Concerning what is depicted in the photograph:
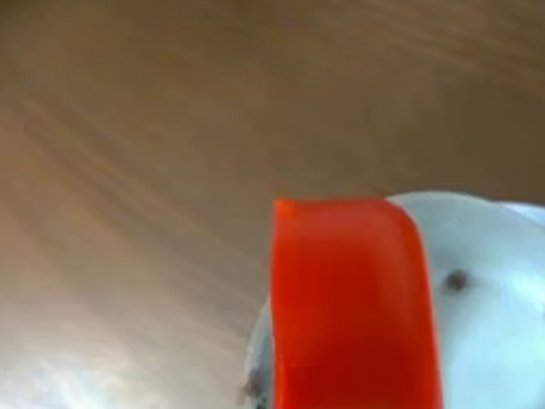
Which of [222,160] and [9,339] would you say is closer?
[222,160]

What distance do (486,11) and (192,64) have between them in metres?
0.198

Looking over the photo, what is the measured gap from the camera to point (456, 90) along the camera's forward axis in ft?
1.083

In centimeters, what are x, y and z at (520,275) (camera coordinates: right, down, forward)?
(8.3, 2.4, 22.9)

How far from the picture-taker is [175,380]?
374 millimetres

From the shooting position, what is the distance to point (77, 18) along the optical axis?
1.839 feet

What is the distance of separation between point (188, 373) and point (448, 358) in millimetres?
168

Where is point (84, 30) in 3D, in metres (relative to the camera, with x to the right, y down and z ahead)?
(-0.148, -0.137, 0.550)

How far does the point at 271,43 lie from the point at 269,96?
3.7 cm

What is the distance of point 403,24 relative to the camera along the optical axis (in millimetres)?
363

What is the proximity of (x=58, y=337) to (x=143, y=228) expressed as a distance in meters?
0.091

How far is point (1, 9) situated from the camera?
649mm

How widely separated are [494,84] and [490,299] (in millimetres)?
121

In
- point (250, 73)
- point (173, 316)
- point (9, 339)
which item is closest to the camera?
point (173, 316)

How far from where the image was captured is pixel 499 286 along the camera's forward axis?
24.0cm

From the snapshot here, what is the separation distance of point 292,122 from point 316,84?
0.025 meters

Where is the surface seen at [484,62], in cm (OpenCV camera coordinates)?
(10.1, -6.7, 32.7)

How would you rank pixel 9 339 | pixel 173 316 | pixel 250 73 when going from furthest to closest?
pixel 9 339 > pixel 250 73 > pixel 173 316

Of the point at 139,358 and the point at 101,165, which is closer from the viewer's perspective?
the point at 139,358

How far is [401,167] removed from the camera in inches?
13.18

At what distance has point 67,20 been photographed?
0.571 metres

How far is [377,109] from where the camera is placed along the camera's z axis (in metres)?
0.355
